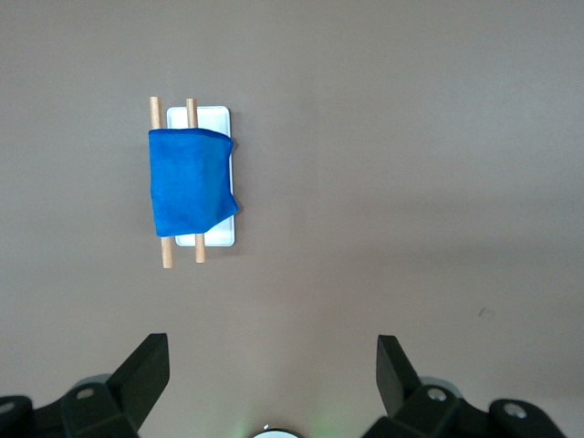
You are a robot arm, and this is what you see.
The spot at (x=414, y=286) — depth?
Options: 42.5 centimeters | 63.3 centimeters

63.3 centimeters

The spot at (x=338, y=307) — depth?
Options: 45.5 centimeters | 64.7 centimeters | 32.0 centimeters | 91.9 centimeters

64.7 centimeters

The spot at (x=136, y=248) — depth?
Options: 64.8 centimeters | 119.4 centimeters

64.8 centimeters

